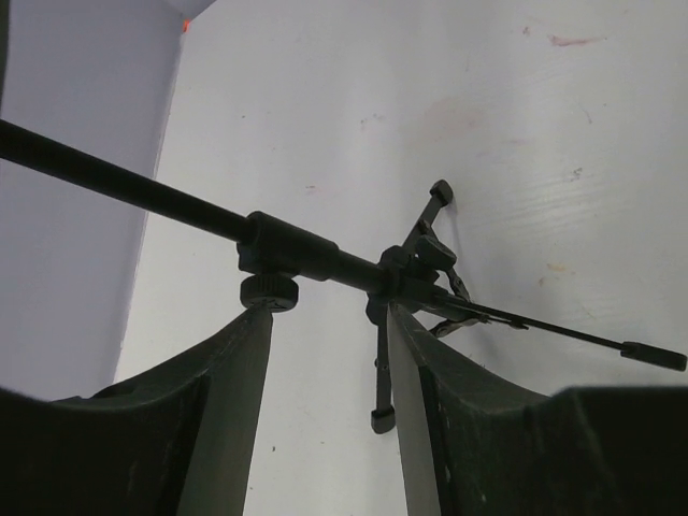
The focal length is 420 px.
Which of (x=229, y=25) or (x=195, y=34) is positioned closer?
(x=229, y=25)

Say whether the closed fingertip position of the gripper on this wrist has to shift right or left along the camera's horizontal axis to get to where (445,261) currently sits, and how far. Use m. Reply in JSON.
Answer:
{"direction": "right", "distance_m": 0.057}

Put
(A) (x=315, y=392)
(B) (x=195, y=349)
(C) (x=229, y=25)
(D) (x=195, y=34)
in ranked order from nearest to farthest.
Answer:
(B) (x=195, y=349)
(A) (x=315, y=392)
(C) (x=229, y=25)
(D) (x=195, y=34)

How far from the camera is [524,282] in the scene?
0.855 feet

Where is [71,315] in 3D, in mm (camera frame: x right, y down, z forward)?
(-347, 66, 526)

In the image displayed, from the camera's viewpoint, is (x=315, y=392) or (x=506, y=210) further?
(x=315, y=392)

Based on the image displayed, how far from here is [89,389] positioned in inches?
20.87

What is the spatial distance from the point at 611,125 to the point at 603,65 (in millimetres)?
45

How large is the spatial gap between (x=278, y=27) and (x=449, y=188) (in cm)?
35.7

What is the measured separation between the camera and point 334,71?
42.9cm

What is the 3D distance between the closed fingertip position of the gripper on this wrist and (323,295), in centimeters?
21.0

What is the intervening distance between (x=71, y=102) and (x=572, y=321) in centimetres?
64.9

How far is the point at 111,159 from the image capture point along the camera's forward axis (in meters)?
0.597

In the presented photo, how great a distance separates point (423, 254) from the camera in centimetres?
21.3

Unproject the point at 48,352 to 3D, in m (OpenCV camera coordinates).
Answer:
(-0.359, 0.107, 0.501)

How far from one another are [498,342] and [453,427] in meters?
0.214

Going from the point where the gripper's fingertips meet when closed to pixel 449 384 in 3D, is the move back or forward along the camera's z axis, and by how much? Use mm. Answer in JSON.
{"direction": "back", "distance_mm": 69}

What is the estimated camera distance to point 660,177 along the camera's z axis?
0.231 meters

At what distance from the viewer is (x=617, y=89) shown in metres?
0.257

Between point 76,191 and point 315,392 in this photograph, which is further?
point 76,191

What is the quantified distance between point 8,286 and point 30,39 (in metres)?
0.321

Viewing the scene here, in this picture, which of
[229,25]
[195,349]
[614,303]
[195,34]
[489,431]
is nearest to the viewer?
[489,431]

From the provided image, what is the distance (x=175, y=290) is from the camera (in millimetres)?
503

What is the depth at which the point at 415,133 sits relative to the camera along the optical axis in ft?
1.131

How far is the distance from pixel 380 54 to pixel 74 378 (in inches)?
20.42

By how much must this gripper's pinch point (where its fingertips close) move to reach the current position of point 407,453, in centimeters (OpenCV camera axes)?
(2.1, 2.8, -4.6)

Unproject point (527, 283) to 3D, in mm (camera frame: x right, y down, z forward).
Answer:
(112, 12, 259)
